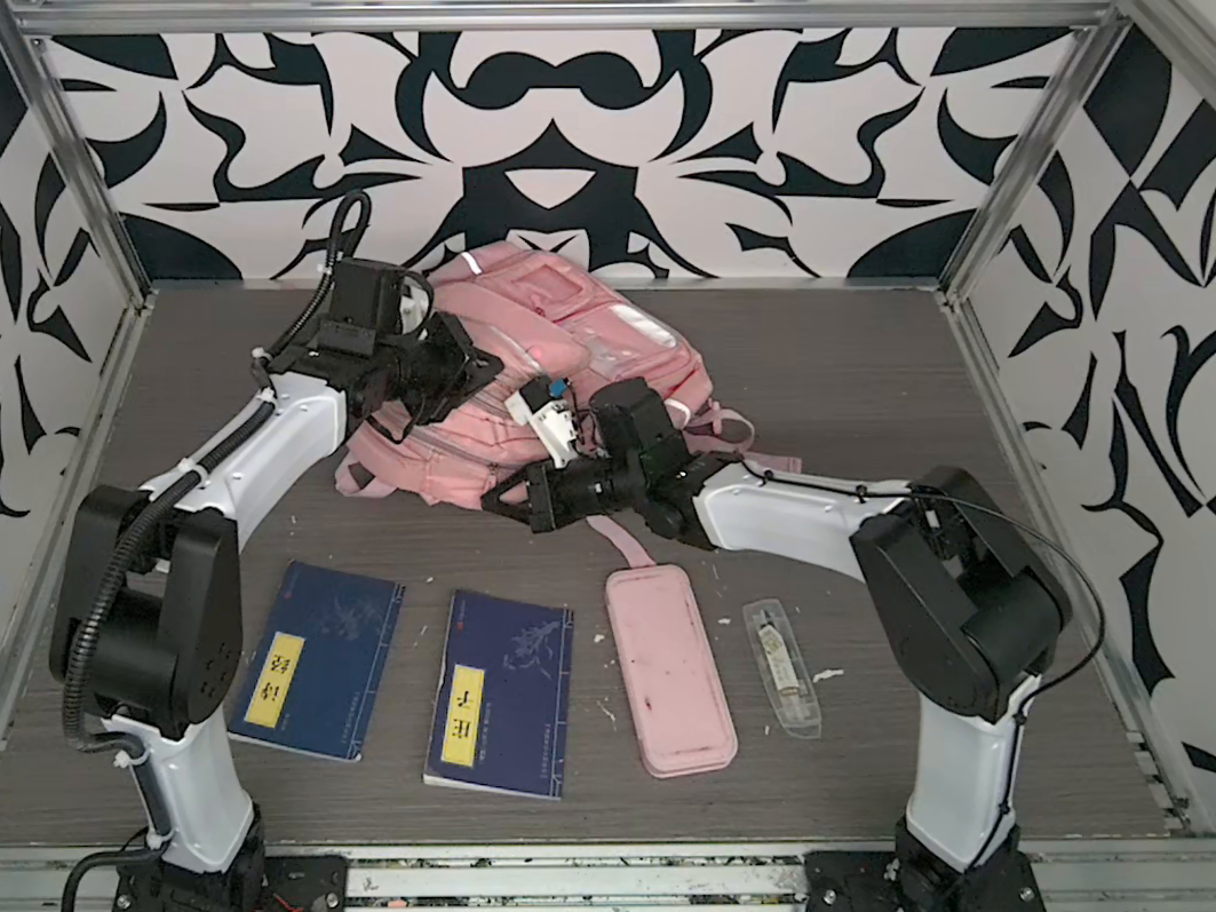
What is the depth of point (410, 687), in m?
0.88
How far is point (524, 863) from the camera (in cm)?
78.7
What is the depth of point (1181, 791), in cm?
86.6
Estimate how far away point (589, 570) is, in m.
0.96
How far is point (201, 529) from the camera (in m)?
0.49
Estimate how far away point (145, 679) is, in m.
0.49
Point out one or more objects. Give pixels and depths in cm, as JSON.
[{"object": "clear plastic pen case", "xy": [792, 694], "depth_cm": 86.5}]
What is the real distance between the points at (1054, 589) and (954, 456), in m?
0.55
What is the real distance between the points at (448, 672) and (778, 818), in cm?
33.6
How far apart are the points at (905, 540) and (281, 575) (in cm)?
64.7
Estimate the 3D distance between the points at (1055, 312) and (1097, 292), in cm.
8.0
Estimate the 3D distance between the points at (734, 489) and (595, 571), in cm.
31.7
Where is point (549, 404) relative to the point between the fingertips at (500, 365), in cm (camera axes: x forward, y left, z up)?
-6.1, -4.9, -3.9
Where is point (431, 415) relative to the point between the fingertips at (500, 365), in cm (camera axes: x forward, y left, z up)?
-6.4, 6.6, -5.0
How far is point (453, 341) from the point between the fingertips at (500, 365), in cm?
10.8
